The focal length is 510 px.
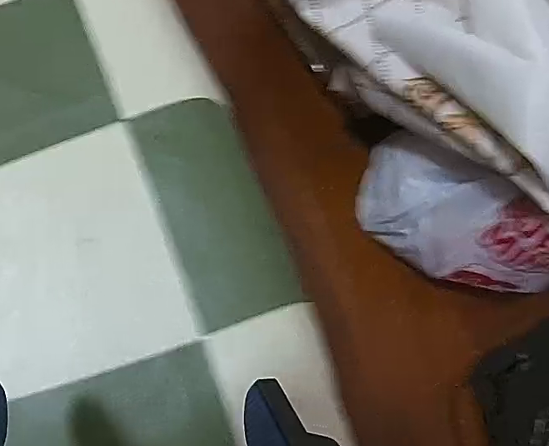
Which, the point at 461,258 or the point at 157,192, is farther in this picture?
the point at 461,258

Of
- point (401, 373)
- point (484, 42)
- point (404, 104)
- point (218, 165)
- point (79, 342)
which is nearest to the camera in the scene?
point (79, 342)

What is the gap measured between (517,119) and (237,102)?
396mm

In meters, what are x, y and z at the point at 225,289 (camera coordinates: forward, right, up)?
(0.161, -0.015, -0.021)

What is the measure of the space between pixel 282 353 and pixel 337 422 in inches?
1.17

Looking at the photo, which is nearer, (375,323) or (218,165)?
(218,165)

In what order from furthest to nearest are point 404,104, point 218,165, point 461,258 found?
point 461,258
point 404,104
point 218,165

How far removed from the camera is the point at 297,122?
694mm

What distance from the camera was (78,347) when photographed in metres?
0.148

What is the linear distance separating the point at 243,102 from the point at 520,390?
534 millimetres

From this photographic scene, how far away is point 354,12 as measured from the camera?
1.691ft

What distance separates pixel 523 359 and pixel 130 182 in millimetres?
618

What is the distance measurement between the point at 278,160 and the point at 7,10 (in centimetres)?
50.1

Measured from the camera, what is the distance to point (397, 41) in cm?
48.7

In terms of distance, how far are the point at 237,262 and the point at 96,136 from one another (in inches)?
2.61

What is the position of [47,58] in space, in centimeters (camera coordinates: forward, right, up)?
(17.8, -8.4, 6.6)

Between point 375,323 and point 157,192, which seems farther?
point 375,323

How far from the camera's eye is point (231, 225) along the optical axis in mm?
168

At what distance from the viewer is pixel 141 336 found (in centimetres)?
15.2

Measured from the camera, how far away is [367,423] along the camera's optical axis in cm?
58.2

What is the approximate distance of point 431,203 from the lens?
21.96 inches

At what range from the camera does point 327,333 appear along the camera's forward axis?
60.9 cm

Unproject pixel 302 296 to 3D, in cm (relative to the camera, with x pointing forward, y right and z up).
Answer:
(17.0, 1.0, -2.4)
